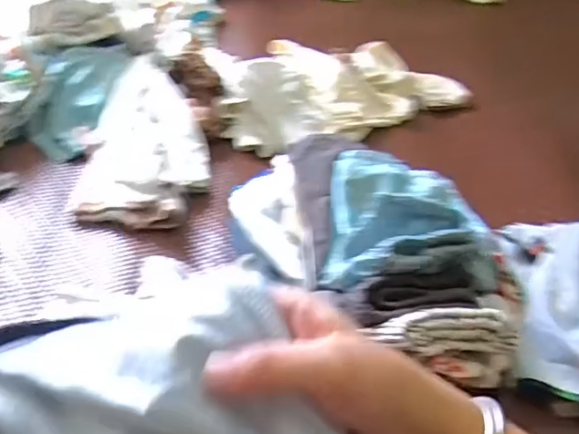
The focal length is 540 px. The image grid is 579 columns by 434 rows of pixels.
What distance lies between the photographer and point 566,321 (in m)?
0.502

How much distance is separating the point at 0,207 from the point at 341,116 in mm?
448

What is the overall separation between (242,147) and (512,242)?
35.5 centimetres

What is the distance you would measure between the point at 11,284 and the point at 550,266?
1.748ft

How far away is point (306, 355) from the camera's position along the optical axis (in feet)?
0.767

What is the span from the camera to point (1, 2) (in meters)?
1.067

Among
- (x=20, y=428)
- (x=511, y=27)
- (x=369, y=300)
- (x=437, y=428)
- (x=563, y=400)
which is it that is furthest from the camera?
(x=511, y=27)

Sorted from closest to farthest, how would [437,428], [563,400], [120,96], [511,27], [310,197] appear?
[437,428] < [563,400] < [310,197] < [120,96] < [511,27]

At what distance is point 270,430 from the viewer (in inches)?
9.61

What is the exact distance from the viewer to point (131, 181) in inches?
24.45

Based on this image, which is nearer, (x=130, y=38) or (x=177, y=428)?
(x=177, y=428)

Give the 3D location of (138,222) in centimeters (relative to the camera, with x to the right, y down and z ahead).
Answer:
(-16.4, 0.5, 58.5)

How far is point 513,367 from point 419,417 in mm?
277

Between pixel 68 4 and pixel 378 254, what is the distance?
0.640 m

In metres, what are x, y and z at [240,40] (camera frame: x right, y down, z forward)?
(-0.094, -0.339, 1.035)

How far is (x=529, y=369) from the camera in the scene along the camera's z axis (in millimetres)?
481

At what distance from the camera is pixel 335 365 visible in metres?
0.233

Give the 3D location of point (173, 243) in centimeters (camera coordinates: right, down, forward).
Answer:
(-12.7, 2.9, 58.8)

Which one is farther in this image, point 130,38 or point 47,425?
point 130,38

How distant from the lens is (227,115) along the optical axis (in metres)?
0.724

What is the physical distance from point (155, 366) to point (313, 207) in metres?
0.327

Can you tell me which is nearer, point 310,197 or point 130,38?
point 310,197

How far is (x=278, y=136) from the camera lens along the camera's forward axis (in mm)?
724
